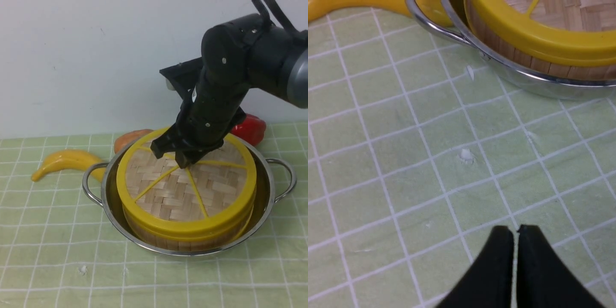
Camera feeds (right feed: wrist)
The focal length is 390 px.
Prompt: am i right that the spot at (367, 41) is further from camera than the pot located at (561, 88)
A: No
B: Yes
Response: B

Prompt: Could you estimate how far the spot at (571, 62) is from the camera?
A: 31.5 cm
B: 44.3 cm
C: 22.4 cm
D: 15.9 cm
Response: A

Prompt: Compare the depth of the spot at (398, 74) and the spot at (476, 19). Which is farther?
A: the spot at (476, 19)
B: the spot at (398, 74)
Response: B

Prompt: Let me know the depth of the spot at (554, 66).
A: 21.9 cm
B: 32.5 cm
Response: B

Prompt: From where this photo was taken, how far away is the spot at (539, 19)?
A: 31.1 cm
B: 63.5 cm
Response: A

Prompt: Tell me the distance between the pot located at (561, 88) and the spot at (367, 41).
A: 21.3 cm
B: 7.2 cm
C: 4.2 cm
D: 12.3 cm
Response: A

